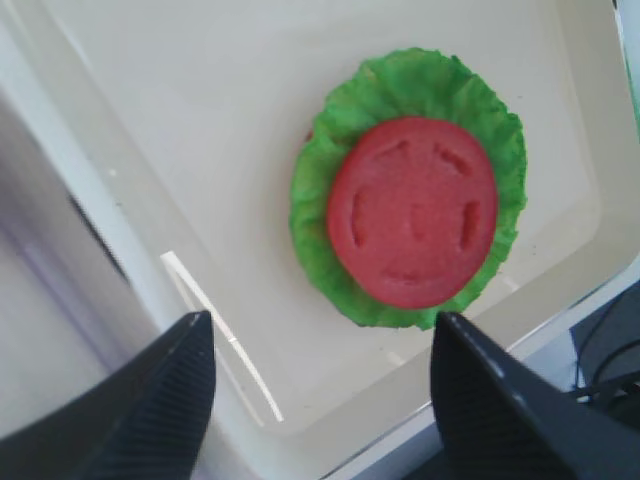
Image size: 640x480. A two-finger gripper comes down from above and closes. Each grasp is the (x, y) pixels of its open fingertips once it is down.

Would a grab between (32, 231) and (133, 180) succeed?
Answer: Yes

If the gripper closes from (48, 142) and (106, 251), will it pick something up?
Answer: No

